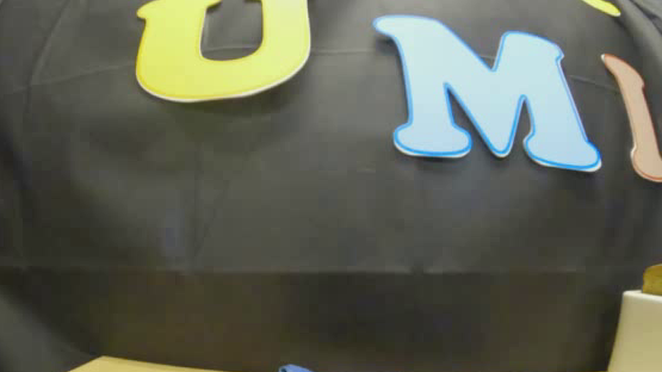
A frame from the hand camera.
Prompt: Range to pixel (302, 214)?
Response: Approx. 22.5 in.

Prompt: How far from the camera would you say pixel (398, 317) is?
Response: Approx. 21.3 in.

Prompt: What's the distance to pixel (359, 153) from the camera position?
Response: Approx. 23.6 in.

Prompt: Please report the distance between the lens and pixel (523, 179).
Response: Approx. 23.0 in.

